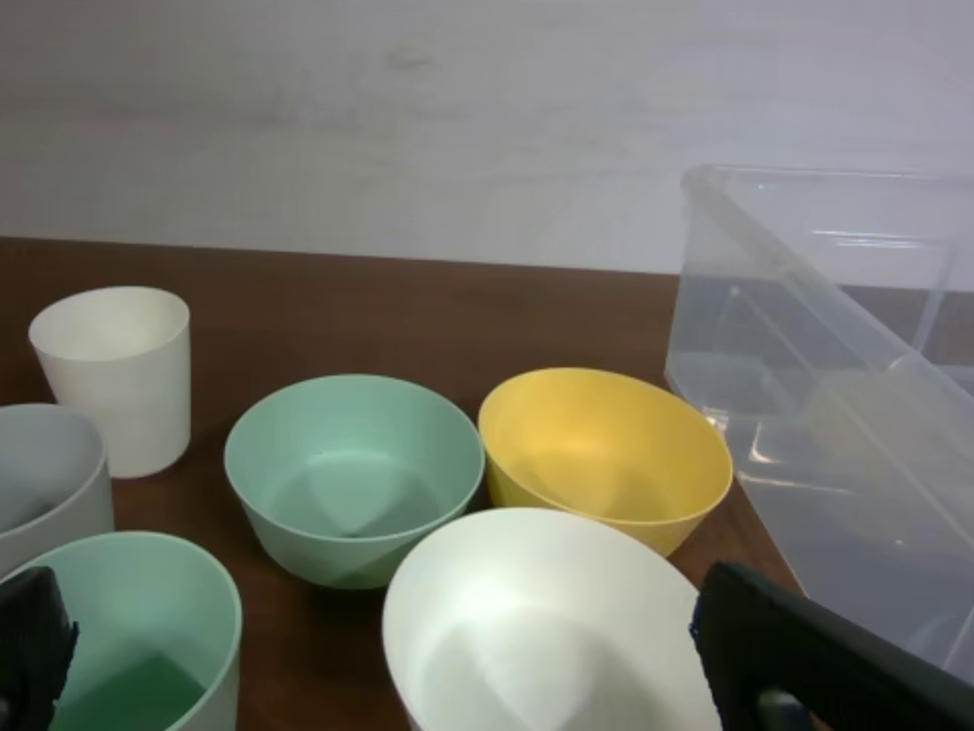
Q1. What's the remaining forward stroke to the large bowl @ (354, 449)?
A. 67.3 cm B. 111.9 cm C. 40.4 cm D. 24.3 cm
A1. D.

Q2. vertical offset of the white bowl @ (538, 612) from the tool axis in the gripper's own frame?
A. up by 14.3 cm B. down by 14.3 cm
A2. B.

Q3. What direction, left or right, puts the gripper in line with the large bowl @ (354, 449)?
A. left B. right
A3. A.

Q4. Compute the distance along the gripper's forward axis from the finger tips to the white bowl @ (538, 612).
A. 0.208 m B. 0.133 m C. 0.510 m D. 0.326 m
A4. B.

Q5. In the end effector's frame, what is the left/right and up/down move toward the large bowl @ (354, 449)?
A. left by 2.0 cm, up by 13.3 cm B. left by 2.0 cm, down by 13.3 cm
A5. B.

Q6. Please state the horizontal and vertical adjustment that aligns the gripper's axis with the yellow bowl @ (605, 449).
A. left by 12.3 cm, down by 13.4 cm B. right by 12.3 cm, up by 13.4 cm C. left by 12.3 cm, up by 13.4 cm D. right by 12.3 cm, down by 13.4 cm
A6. D.

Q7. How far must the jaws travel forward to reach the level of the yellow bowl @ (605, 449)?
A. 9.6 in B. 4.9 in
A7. A.

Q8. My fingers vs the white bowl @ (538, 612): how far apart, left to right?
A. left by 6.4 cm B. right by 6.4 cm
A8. B.

